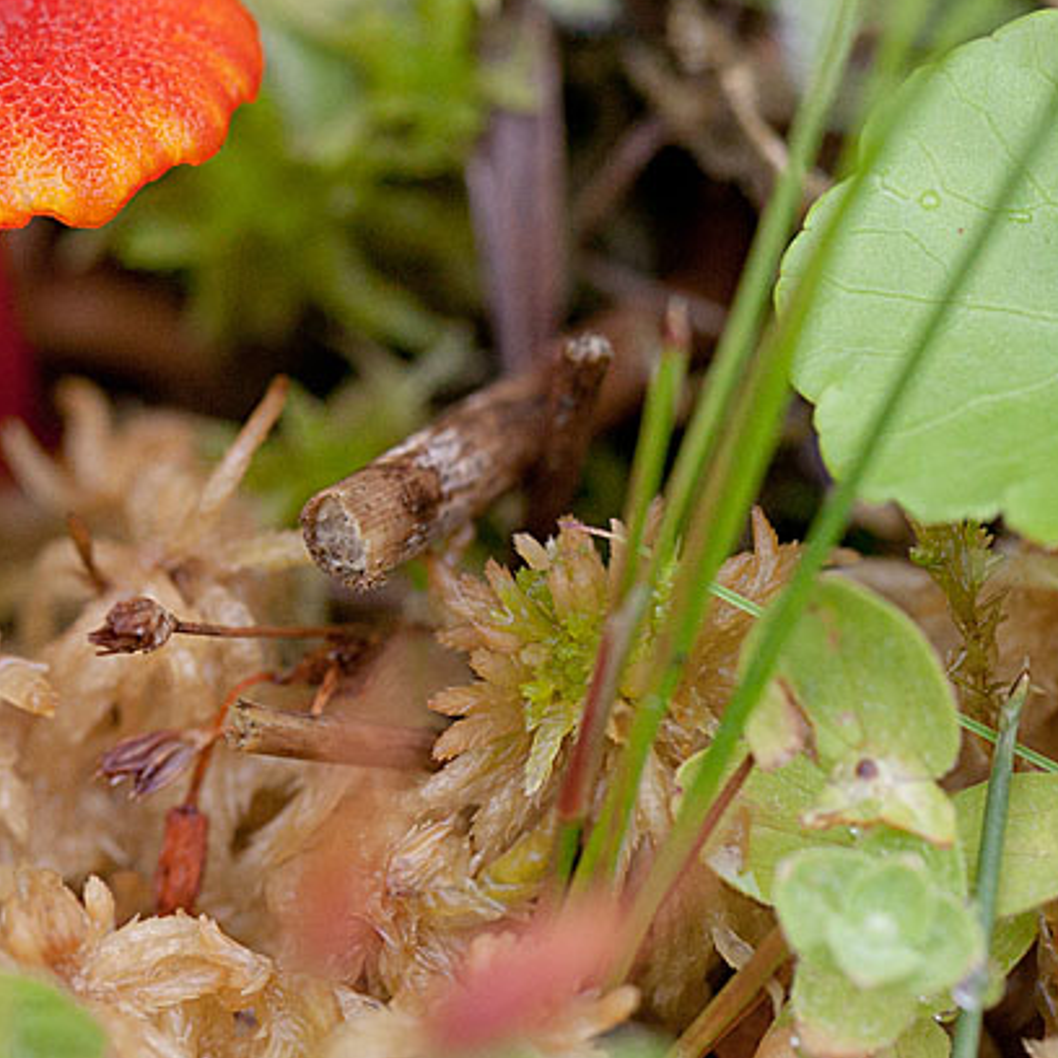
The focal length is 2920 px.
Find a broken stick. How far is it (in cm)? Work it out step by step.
Location: (460, 468)
Edges: (312, 556), (610, 369)
Span in pixels = sqrt((610 - 312)**2 + (556 - 369)**2) = 352 px
True span ~ 1.1 cm
Distance = focal length * true span / span in pixels = 2920 * 1.1 / 352 = 9.1 cm
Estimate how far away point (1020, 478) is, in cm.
7.6
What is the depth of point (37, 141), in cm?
8.2
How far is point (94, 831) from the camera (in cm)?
8.9
